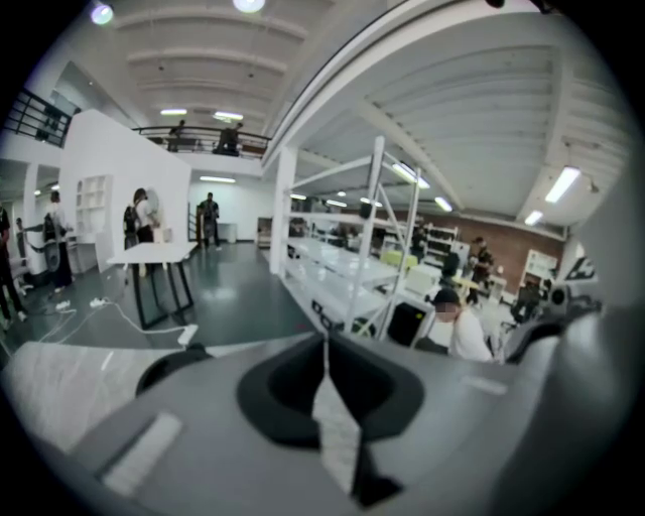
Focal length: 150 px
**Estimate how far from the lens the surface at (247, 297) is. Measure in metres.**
1.9 meters

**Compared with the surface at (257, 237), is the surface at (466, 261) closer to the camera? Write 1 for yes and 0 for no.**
1

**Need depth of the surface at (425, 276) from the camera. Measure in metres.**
1.5 meters

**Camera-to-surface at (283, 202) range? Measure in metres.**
2.5 meters

